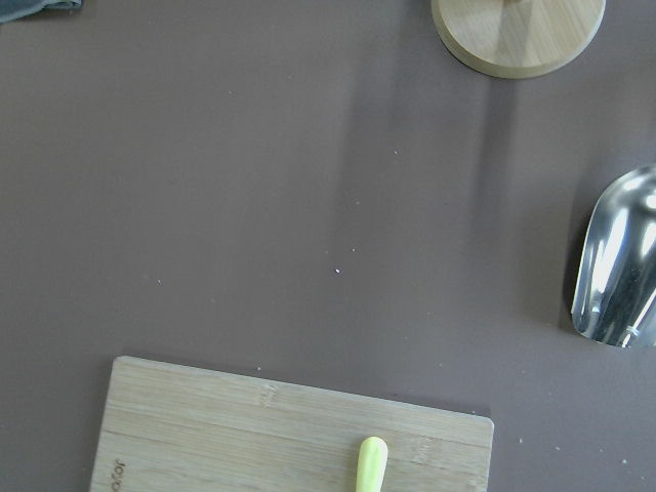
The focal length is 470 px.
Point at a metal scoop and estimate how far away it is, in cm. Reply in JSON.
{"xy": [613, 306], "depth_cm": 37.5}
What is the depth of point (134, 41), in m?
0.47
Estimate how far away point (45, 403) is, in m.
0.44
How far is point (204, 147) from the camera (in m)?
0.45
